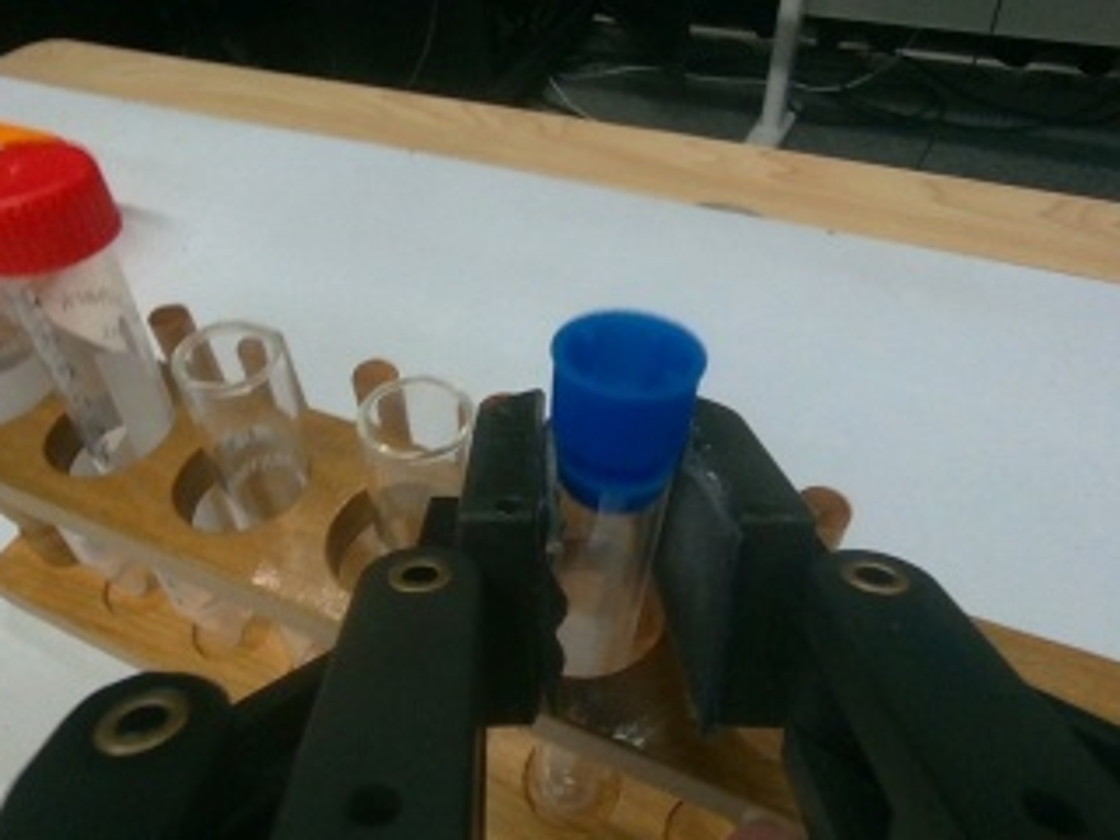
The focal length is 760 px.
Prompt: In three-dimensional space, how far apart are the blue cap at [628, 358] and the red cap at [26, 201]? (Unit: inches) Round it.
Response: About 3 in.

